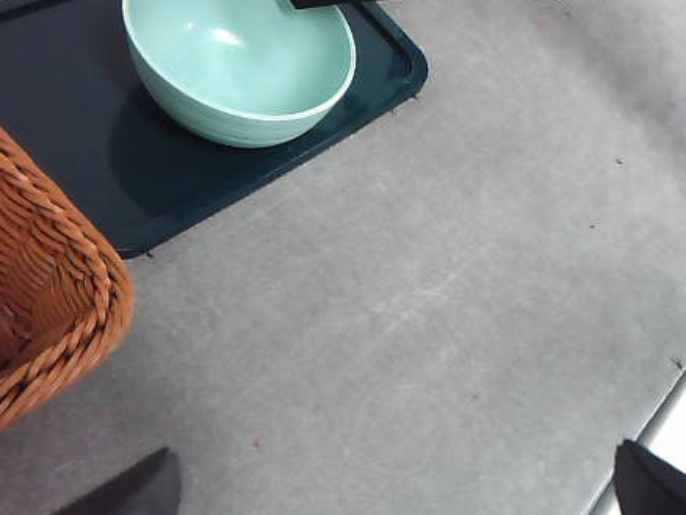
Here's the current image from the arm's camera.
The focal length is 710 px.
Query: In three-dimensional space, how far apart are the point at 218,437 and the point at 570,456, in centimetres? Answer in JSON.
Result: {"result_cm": 19.5}
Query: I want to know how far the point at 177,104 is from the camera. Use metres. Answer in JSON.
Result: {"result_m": 0.373}
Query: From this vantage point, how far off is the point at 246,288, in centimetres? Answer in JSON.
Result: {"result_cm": 37.6}
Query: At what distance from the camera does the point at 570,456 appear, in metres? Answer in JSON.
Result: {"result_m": 0.386}
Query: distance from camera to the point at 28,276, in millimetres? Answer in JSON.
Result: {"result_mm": 312}
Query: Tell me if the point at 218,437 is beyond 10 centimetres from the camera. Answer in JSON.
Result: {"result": true}
